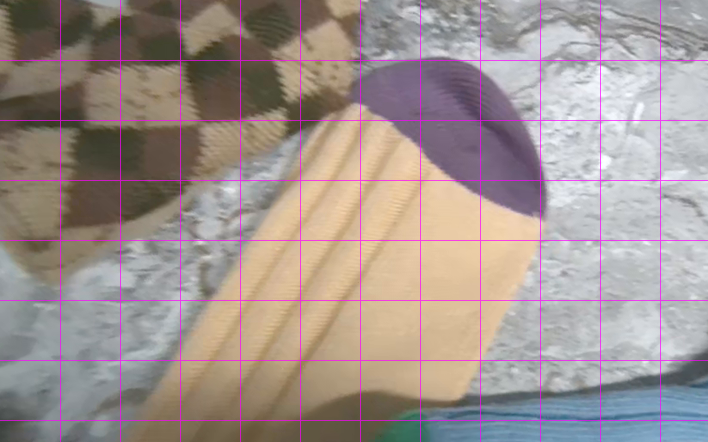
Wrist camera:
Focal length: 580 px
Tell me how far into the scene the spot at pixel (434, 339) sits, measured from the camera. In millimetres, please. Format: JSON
{"estimate_mm": 167}

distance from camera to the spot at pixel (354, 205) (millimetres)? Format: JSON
{"estimate_mm": 176}

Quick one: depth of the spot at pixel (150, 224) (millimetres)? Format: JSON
{"estimate_mm": 170}

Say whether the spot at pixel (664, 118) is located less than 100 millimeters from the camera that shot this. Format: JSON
{"estimate": false}

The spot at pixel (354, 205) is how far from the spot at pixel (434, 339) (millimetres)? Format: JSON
{"estimate_mm": 43}

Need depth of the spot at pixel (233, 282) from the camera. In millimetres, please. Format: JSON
{"estimate_mm": 172}

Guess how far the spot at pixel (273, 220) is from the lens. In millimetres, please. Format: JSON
{"estimate_mm": 176}

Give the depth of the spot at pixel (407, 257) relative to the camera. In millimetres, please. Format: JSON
{"estimate_mm": 176}

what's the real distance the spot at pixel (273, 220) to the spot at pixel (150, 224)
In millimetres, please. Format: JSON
{"estimate_mm": 30}

